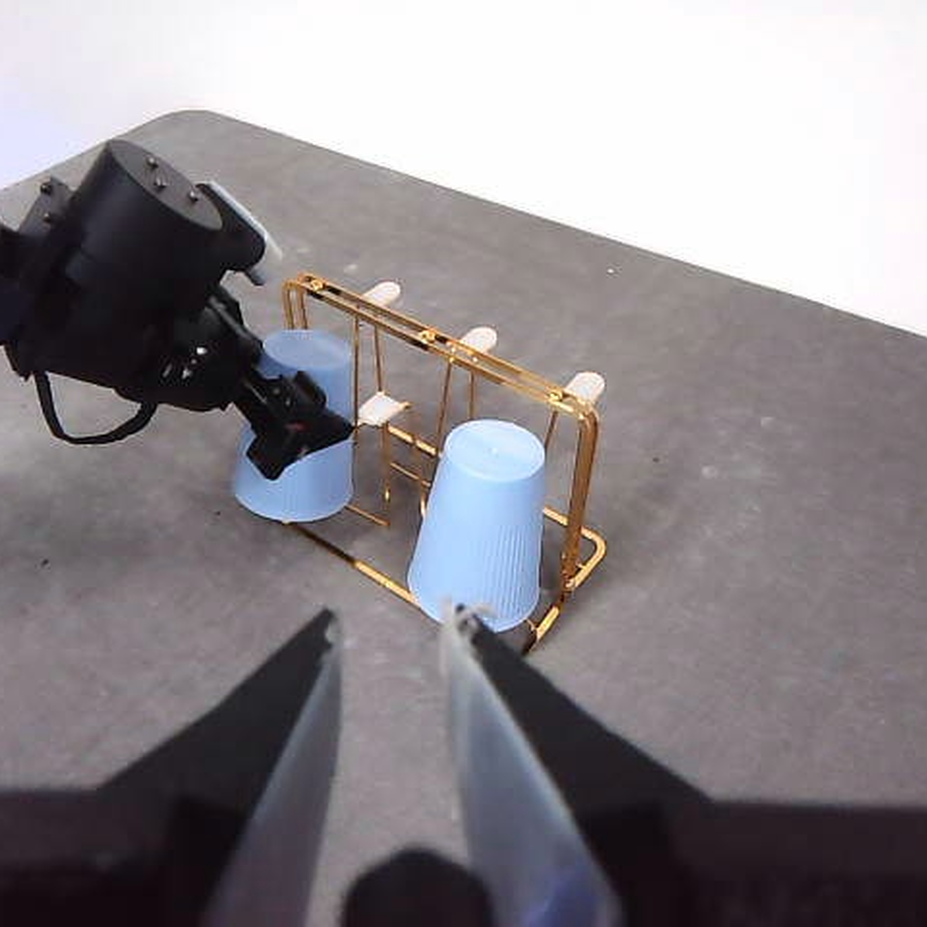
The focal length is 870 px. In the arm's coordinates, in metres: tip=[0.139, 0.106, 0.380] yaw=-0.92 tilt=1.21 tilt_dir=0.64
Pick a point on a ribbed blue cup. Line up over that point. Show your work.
Ribbed blue cup: at (477, 545)
Going straight down, the gripper lands at: (400, 854)
Offset right in the image ≈ 0.047 m
Offset up in the image ≈ 0.250 m
Image right, in the arm's axes = (cos(yaw), sin(yaw)) = (cos(-0.92), sin(-0.92)) = (0.606, -0.796)
Image up, in the arm's axes = (-sin(yaw), cos(yaw)) = (0.796, 0.606)
Move = offset right × image right + offset up × image up = 0.047 × (0.606, -0.796) + 0.250 × (0.796, 0.606) = (0.227, 0.114) m
New position = tip + move = (0.139, 0.106) + (0.227, 0.114) = (0.366, 0.220) m
Distance to move = √(0.227² + 0.114²) = 0.254 m
Lined up before the move (within 0.02 m)? 0.254 ≥ 0.02, so no
